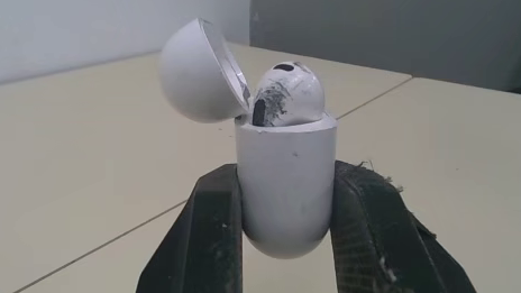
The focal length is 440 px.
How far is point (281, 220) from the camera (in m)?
0.08
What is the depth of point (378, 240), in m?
0.07
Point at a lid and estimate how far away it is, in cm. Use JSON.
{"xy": [206, 88], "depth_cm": 8.0}
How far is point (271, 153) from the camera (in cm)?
7.9
